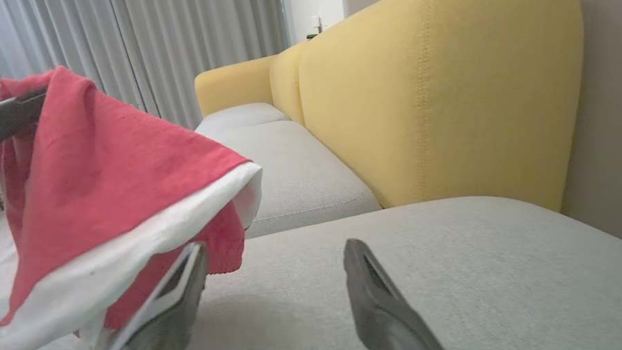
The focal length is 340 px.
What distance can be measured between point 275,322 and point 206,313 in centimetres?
7.1

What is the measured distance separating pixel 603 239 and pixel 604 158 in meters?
0.33

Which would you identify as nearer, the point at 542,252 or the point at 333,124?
the point at 542,252

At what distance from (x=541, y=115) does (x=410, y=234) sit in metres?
0.37

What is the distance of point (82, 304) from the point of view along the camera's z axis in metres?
0.15

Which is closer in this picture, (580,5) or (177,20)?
(580,5)

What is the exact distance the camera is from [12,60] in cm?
298.2

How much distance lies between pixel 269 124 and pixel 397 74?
3.078ft

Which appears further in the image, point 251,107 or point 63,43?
point 63,43

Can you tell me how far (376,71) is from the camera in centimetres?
70.5

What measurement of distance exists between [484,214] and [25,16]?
13.210 feet

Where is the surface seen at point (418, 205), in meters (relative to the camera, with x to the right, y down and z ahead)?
(0.154, 0.046, 0.511)

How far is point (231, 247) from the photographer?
23.4 cm

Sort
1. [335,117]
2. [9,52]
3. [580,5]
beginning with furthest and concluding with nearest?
[9,52] → [335,117] → [580,5]

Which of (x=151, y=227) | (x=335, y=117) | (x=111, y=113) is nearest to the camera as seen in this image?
(x=151, y=227)

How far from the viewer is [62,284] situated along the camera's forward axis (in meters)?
0.15

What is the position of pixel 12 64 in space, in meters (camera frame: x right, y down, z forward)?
(-2.781, -1.052, 2.990)

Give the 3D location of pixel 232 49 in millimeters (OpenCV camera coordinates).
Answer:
(-760, -1191, 3392)

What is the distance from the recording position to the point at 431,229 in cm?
41.1

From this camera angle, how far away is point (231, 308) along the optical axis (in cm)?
29.7

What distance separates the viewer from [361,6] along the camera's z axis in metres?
1.60

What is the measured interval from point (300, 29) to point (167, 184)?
280.7 centimetres

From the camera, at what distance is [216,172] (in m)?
0.21
